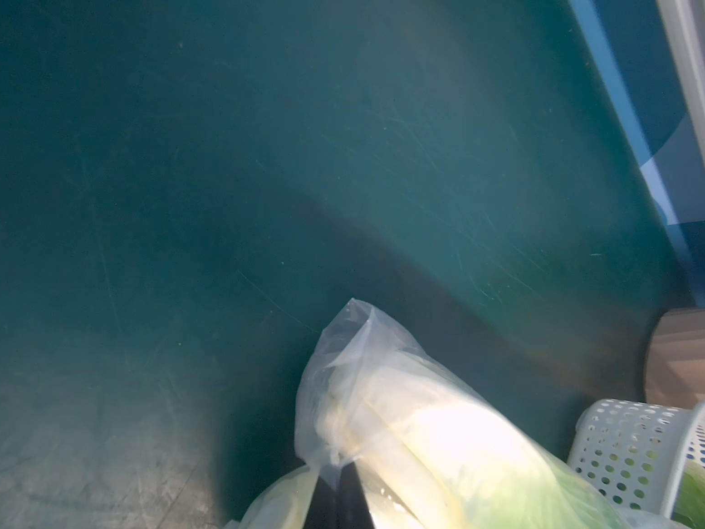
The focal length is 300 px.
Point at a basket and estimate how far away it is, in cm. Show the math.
Location: (637, 441)
Edges: (650, 511), (651, 404)
Apparent span = √((651 − 650)² + (511 − 404)²) = 107 px
Actual span ≈ 10.0 cm
Distance = focal length × actual span ÷ apparent span = 300 × 10.0 ÷ 107 = 28.0 cm
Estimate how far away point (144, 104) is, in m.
0.130
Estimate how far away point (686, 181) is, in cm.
35.7
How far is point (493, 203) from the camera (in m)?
0.242
